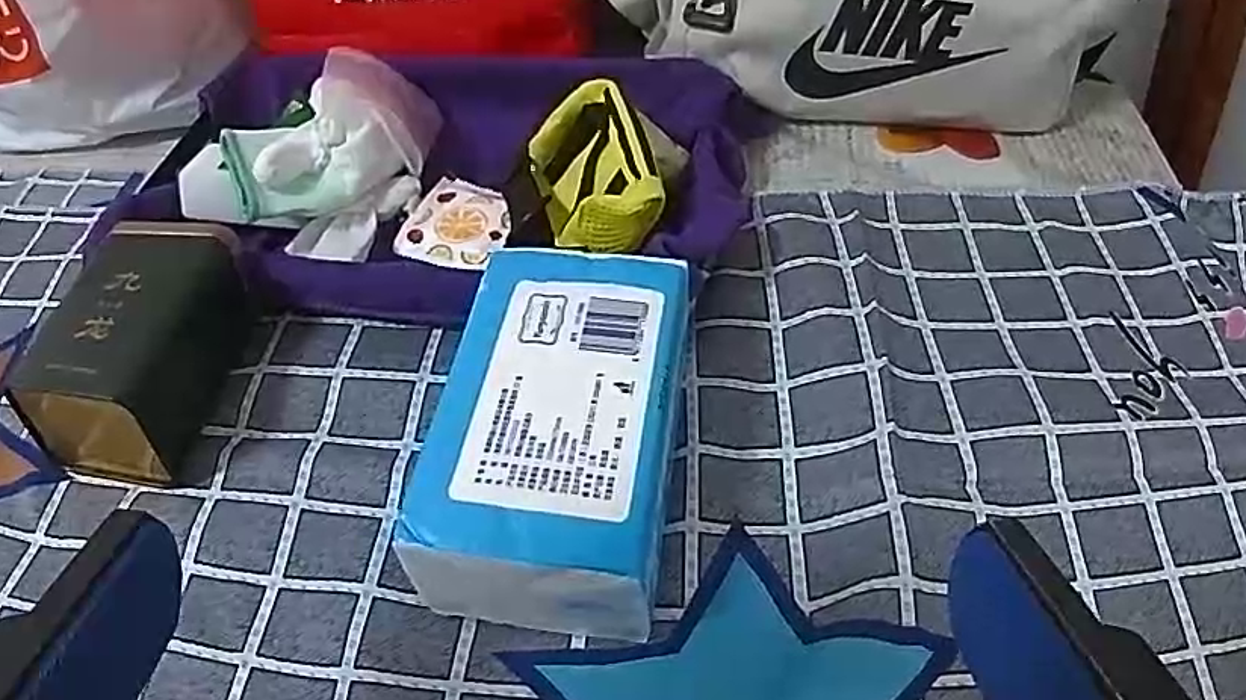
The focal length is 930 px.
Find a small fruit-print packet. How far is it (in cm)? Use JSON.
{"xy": [454, 224], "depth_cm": 50.7}
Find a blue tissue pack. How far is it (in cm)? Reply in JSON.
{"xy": [557, 425], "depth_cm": 34.2}
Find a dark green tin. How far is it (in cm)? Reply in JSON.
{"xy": [133, 350], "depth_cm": 37.9}
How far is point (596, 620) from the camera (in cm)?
32.3
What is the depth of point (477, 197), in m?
0.52
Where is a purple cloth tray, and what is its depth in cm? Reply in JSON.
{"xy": [700, 168], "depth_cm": 49.9}
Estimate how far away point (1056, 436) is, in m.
0.37
